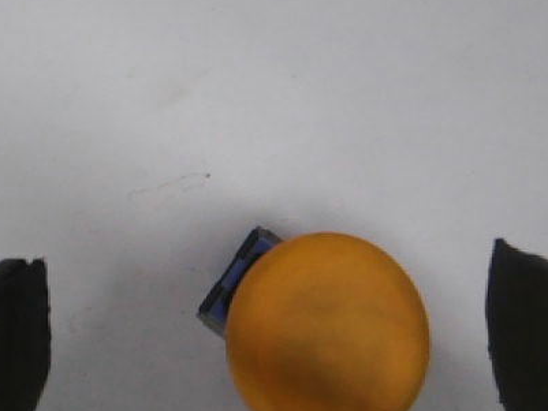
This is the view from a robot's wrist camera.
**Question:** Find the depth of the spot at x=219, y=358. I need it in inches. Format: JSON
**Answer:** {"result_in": 7.7}

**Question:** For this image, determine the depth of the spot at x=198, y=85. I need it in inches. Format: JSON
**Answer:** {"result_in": 8.0}

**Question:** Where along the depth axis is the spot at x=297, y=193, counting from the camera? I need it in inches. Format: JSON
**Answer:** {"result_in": 8.0}

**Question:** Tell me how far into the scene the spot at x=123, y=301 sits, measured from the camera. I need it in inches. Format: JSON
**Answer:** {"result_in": 7.7}

